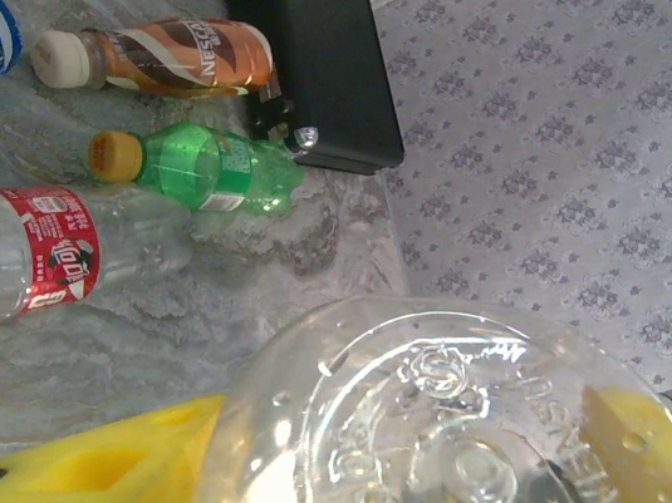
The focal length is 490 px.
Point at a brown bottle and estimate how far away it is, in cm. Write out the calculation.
Pixel: (167, 55)
Endpoints: (30, 58), (273, 58)
Span in pixels = 273 - 30 = 243 px
Real span ≈ 16.7 cm
Depth = focal length * real span / span in pixels = 490 * 16.7 / 243 = 33.7 cm
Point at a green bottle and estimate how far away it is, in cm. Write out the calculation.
Pixel: (205, 168)
Endpoints: (90, 143), (292, 190)
Span in pixels = sqrt((292 - 90)^2 + (190 - 143)^2) = 207 px
Real span ≈ 14.8 cm
Depth = focal length * real span / span in pixels = 490 * 14.8 / 207 = 35.0 cm
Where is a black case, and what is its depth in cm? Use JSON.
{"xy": [312, 45], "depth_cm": 46.4}
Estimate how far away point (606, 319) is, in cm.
64.4
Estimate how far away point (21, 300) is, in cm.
22.2
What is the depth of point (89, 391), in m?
0.282
